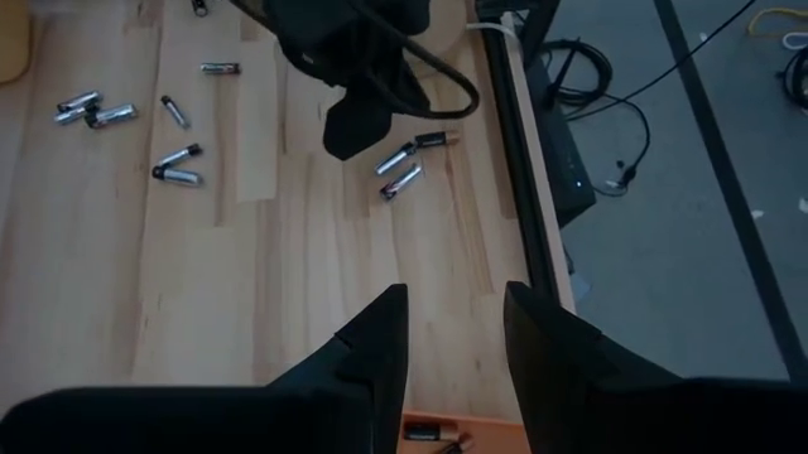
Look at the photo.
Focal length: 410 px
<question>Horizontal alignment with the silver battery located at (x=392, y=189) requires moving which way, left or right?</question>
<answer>left</answer>
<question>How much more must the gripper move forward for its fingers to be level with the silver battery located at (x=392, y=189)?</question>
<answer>roughly 325 mm</answer>
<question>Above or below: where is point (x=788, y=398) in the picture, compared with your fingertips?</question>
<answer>below</answer>
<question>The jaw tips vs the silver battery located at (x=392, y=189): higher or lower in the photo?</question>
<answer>lower</answer>
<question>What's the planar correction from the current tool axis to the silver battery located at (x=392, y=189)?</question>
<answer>27 mm left, 59 mm down</answer>
